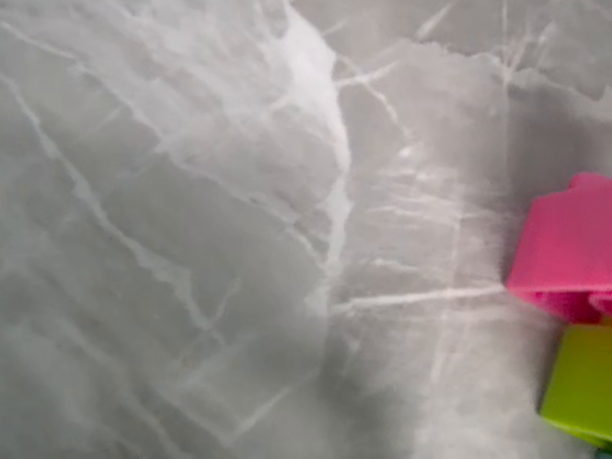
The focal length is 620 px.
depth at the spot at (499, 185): 126 mm
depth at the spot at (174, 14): 111 mm
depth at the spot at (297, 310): 112 mm
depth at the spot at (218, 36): 113 mm
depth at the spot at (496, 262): 124 mm
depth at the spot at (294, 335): 111 mm
